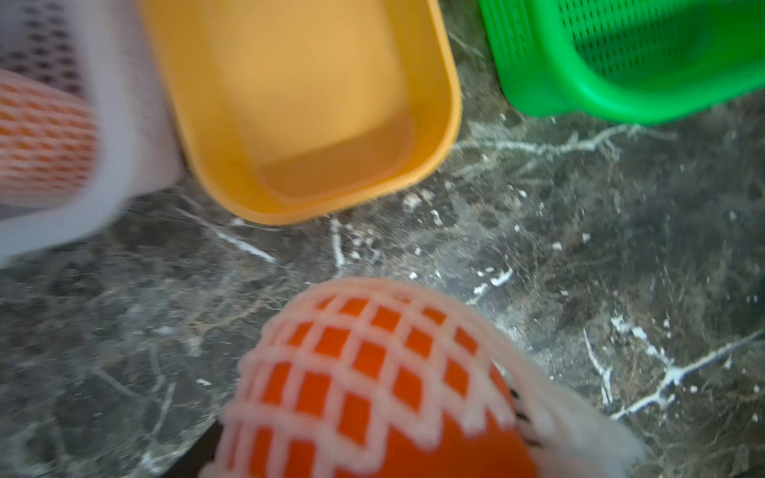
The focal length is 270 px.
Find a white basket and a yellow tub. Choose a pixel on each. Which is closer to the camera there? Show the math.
White basket: at (75, 27), depth ≈ 11.2 cm
Yellow tub: at (317, 100), depth ≈ 21.8 cm
Comparison: 11.2 < 21.8
Closer to the camera: white basket
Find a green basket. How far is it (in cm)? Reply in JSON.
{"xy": [628, 60], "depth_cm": 23.6}
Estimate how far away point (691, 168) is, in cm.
24.8
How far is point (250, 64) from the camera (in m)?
0.212
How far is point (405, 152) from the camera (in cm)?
22.1
